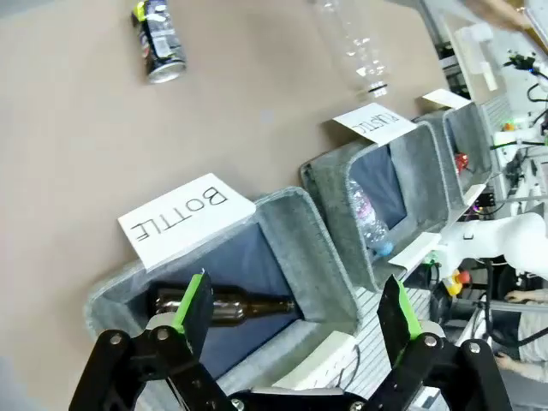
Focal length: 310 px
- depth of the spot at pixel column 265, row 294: 38.8 centimeters
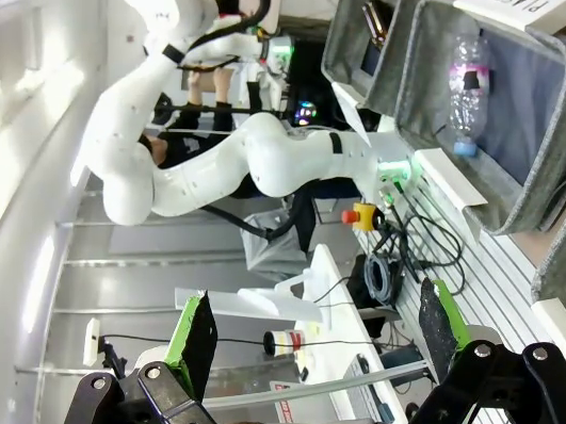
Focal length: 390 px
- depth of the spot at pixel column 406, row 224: 91.3 centimeters
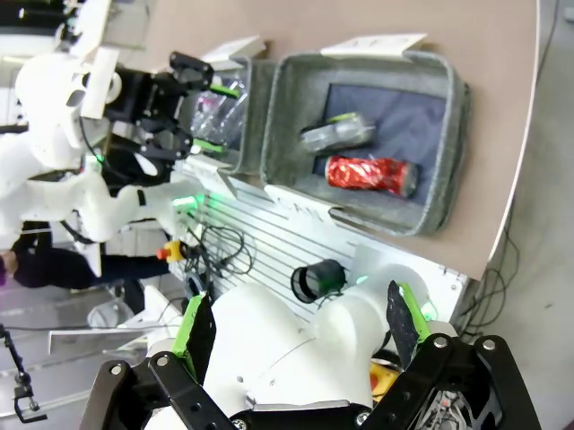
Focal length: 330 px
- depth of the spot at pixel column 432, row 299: 52.0 centimeters
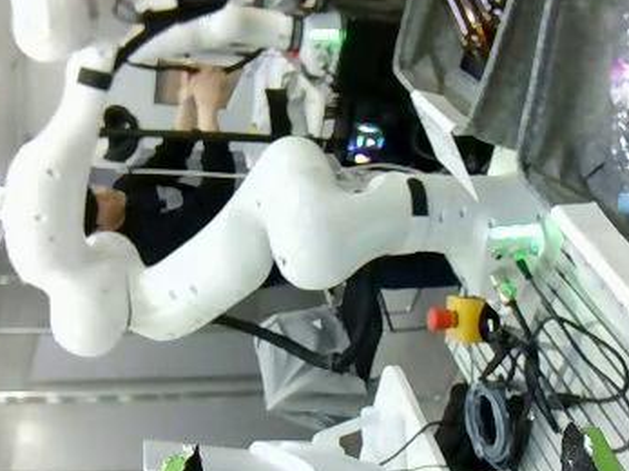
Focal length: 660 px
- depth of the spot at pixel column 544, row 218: 90.3 centimeters
